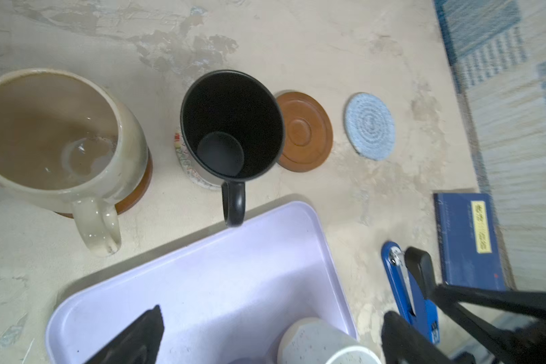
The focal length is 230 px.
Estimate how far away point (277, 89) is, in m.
0.326
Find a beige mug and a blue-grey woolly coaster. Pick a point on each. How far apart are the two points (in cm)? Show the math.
Beige mug: pixel (80, 139), depth ≈ 22.4 cm
Blue-grey woolly coaster: pixel (368, 117), depth ≈ 37.4 cm
Offset in the image plane ≈ 35.5 cm
Depth offset = 37.4 - 22.4 = 15.0 cm
Distance = √(offset in the image plane² + depth offset²) = √(35.5² + 15.0²) = 38.5 cm
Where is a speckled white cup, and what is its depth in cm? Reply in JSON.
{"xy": [329, 358], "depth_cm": 20.3}
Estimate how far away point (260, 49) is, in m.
0.324
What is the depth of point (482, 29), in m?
0.460
